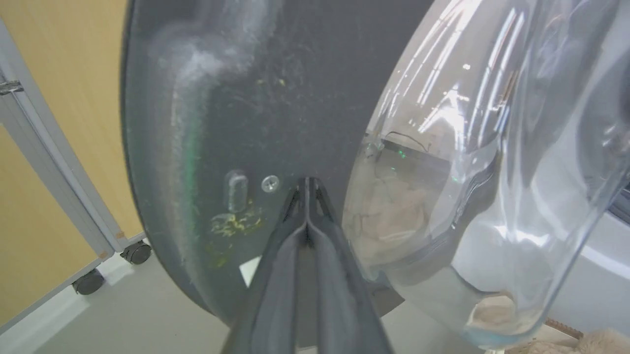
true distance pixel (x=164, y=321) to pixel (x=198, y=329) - 9.9 centimeters.
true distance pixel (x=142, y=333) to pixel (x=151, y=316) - 4.1 centimeters.
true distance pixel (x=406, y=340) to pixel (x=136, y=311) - 66.2 centimeters.
